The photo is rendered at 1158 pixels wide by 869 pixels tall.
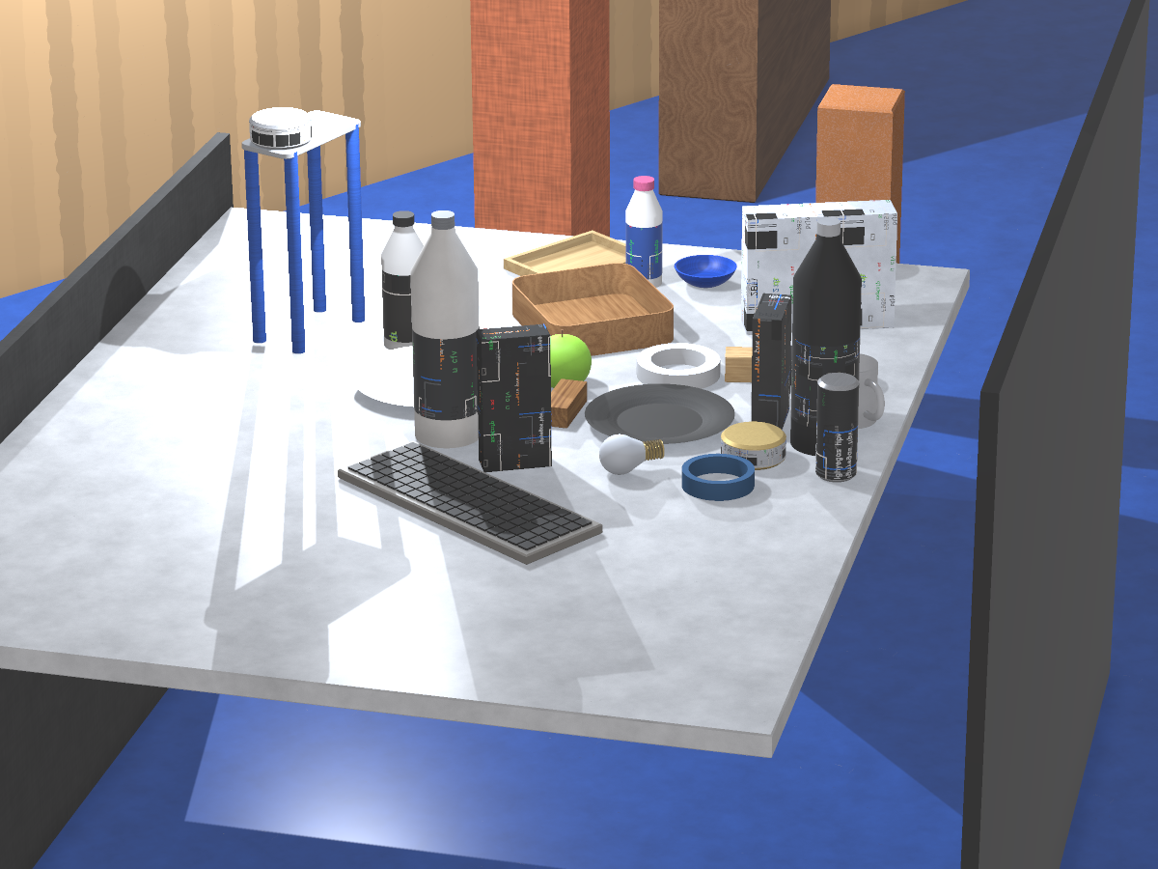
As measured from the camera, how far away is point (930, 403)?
6.494 metres

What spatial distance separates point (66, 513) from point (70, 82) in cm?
251.3

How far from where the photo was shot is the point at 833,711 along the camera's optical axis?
17.847 feet

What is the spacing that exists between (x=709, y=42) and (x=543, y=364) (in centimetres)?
279.0

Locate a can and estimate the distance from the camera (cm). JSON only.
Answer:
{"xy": [756, 443], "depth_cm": 467.7}

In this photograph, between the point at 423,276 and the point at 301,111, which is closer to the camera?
the point at 423,276

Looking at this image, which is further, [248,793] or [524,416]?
[248,793]

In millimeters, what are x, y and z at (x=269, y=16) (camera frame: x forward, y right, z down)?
(7238, -618, -835)

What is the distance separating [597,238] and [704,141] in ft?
6.632

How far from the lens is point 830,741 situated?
5.355 meters

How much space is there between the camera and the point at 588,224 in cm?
626.0

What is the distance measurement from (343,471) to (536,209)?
1.563m

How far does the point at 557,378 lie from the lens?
16.059ft

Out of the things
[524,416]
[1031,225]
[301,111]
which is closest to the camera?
[524,416]

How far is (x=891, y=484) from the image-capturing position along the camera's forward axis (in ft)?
20.274

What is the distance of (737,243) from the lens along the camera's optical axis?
23.714ft

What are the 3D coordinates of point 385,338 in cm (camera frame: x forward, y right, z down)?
(506.5, -27.1, -13.4)

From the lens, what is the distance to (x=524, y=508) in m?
4.545
